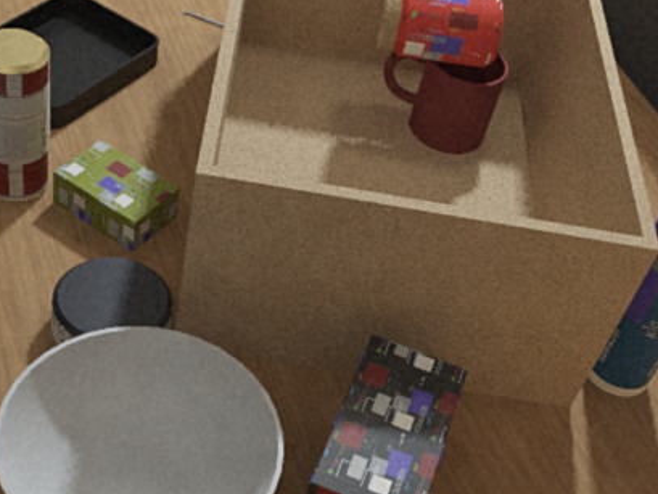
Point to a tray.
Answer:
(81, 52)

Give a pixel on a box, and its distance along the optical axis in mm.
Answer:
(380,461), 675 mm

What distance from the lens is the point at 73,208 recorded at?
872mm

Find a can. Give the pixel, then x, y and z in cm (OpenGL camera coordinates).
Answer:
(108, 298), at (-15.6, -3.6, -77.7)

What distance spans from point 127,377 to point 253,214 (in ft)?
0.463

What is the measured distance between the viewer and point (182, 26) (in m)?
1.084

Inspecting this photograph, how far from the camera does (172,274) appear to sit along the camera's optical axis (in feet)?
2.796

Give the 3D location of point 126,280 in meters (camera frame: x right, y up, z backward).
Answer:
(-0.146, -0.024, -0.792)

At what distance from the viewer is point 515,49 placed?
3.528ft

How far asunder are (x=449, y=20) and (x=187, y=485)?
44.9cm

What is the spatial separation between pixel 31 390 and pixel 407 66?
55.2cm

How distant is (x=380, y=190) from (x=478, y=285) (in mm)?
236

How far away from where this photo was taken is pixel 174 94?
1008 mm

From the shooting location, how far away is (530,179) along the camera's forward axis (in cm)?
101.1

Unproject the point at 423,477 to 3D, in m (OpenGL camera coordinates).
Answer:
(0.058, -0.140, -0.673)

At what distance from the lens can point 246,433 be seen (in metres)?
0.717

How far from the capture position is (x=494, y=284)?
0.743 metres
